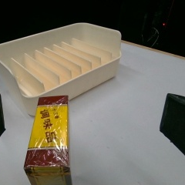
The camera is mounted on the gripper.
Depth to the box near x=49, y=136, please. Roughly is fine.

4 in or so.

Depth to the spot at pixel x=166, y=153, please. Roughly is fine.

9 in or so.

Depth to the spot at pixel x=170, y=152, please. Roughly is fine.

9 in or so.

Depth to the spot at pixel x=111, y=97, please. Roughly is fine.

13 in or so.

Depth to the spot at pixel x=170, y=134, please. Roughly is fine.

4 in or so.

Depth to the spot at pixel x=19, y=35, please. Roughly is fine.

45 in or so.

